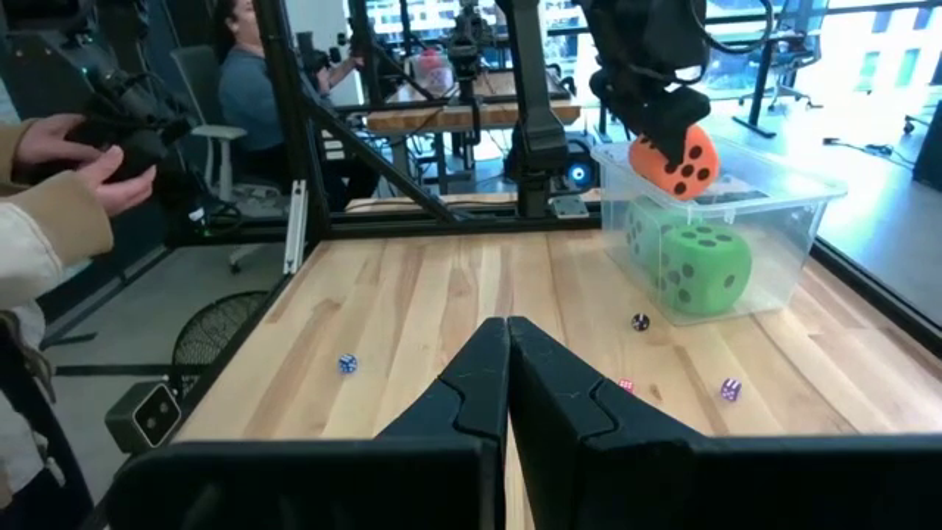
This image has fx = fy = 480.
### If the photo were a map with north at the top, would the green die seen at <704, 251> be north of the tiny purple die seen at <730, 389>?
Yes.

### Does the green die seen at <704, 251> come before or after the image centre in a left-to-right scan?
After.

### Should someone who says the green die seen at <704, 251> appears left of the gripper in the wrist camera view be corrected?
Yes.

